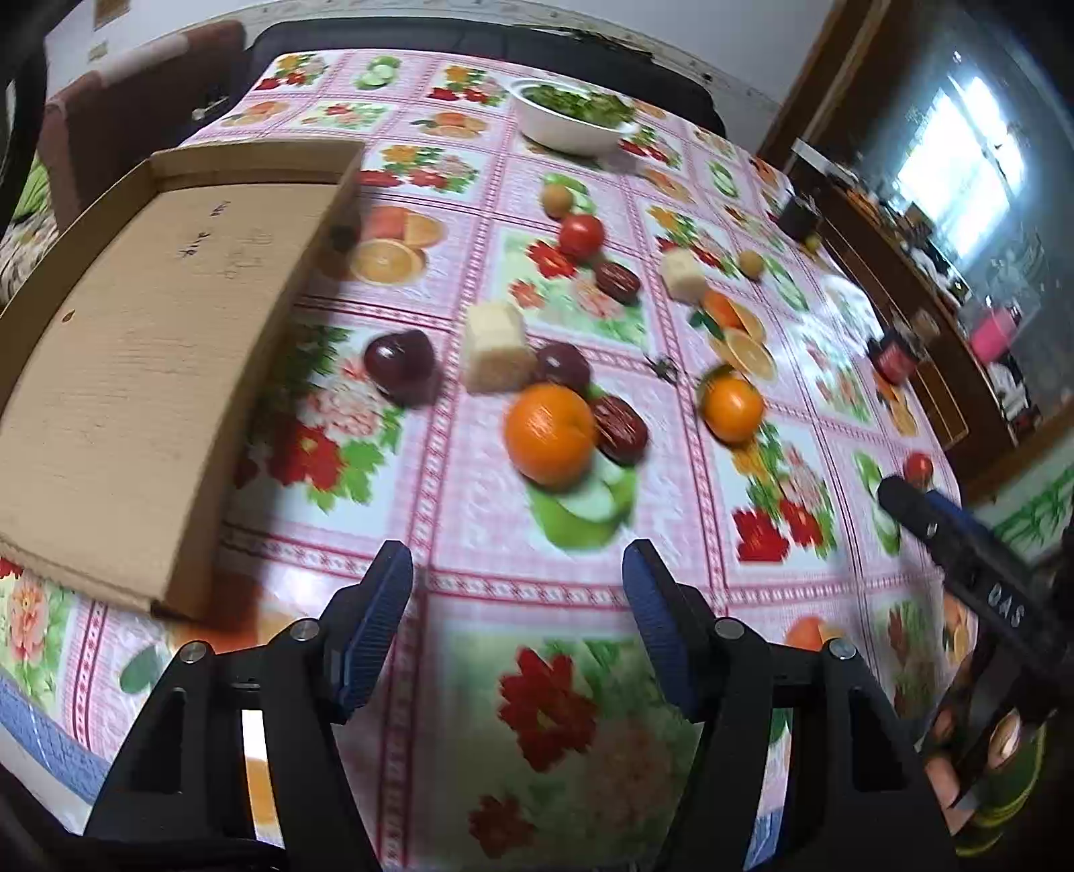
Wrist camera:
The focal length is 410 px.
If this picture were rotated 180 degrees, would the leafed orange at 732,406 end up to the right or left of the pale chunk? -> Left
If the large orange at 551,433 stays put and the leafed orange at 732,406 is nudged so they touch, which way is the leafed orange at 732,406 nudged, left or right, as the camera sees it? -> Left
